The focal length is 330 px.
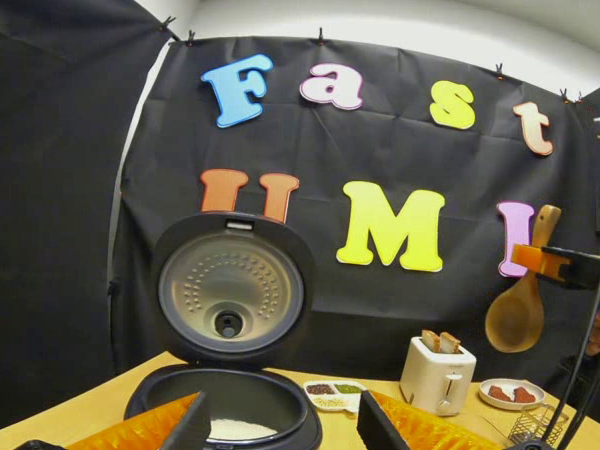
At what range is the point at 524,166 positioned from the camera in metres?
0.892

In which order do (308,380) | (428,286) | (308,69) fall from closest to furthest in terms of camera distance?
(308,380) < (428,286) < (308,69)

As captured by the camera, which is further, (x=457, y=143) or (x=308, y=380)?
(x=457, y=143)

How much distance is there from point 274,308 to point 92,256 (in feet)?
2.674

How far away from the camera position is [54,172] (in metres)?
0.752

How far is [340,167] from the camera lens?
0.975 m

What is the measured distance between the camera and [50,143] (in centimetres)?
72.4

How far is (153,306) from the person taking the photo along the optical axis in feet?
1.217

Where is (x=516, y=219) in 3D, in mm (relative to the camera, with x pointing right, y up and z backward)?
(693, 40, -858)

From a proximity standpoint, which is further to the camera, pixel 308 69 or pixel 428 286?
pixel 308 69

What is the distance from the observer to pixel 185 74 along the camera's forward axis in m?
1.097

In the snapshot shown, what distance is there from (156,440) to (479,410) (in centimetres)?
75.7

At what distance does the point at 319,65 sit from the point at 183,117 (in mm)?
541

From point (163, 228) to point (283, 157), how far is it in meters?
0.468

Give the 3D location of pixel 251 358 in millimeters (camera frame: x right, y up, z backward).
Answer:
(-66, -202, -391)

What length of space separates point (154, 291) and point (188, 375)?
13.3 centimetres

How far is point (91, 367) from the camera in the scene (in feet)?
2.704

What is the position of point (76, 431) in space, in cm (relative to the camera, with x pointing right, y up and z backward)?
(-35.7, -35.4, -30.4)

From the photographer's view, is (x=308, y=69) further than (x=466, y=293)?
Yes

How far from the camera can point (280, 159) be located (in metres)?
0.999

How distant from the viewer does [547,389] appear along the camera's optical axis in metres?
0.687

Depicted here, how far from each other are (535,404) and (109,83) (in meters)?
1.688

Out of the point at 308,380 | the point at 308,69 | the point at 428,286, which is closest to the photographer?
the point at 308,380
